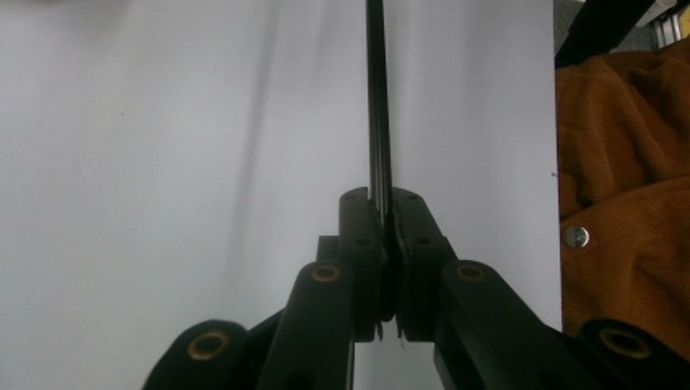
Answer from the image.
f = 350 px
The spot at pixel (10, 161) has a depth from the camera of 16.9 cm.
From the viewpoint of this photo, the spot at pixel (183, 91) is 18.8 cm away.
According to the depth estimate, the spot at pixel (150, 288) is 15.8 cm from the camera.
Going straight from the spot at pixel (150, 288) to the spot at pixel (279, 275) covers 5.7 cm.
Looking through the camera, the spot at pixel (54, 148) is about 17.2 cm away.
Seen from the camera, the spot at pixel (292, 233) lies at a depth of 17.1 cm.
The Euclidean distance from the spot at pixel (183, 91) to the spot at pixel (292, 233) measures 9.7 cm.
